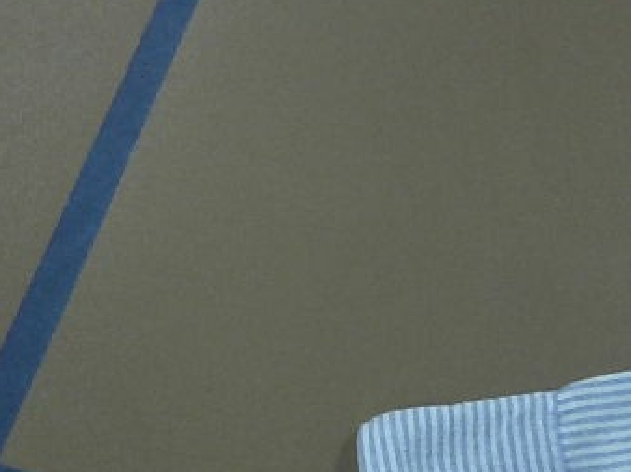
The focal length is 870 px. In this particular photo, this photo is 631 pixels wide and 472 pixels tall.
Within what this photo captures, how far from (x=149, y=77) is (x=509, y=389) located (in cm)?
12.0

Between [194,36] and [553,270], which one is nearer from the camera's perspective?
[553,270]

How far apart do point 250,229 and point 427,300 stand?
46 mm

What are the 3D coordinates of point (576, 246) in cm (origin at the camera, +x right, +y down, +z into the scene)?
(6.2, 0.2, 20.3)

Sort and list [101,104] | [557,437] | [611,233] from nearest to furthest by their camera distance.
[557,437]
[611,233]
[101,104]

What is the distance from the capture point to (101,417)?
19.4 centimetres

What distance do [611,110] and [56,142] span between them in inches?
5.47

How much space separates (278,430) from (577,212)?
8.8cm

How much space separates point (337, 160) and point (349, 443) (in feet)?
0.231

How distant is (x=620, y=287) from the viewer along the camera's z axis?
0.198 meters

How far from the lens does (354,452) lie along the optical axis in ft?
0.612

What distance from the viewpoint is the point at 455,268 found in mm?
203

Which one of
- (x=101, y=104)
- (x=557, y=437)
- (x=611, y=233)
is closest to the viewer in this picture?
(x=557, y=437)

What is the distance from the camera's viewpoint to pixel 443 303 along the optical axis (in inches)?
7.85

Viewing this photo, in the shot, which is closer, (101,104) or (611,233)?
(611,233)

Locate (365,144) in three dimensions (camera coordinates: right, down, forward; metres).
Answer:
(0.013, -0.023, 0.218)

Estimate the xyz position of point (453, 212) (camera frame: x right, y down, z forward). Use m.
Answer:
(0.033, -0.006, 0.208)

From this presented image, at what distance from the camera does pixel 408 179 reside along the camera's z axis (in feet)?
0.699

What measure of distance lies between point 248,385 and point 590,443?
0.251 ft

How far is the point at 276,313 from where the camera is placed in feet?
0.659

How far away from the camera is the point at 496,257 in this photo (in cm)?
20.3

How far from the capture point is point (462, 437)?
7.18 inches
